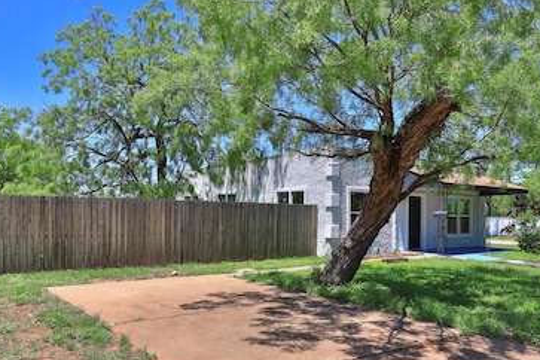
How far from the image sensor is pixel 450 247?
18612 mm

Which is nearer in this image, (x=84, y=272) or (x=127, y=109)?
(x=84, y=272)

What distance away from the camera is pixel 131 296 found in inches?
311

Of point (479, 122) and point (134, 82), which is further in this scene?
point (134, 82)

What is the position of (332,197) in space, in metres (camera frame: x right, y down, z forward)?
(1.91, 0.54, 14.76)

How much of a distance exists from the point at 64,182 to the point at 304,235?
8165 millimetres

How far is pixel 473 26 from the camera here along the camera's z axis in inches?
224

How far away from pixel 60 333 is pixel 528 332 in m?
5.59

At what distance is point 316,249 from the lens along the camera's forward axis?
49.9 ft

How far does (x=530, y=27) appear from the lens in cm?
661

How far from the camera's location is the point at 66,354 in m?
4.74

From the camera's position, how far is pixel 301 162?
15656 millimetres

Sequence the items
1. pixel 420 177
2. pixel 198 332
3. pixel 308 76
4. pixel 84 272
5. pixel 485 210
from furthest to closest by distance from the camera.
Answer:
pixel 485 210 > pixel 84 272 > pixel 420 177 > pixel 308 76 > pixel 198 332

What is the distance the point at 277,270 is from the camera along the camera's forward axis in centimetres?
1167

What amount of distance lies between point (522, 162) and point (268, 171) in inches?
385

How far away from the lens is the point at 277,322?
637cm

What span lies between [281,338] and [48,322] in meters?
2.80

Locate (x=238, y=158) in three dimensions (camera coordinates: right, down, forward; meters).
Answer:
(-0.53, -0.36, 8.58)

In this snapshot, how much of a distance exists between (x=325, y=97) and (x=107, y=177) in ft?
38.1

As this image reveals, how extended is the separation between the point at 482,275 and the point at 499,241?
15.2m

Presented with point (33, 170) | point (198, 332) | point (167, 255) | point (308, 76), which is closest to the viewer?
point (198, 332)

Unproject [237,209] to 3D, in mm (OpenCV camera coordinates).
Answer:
(-905, 837, 13747)

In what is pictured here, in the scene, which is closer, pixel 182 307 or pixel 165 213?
pixel 182 307
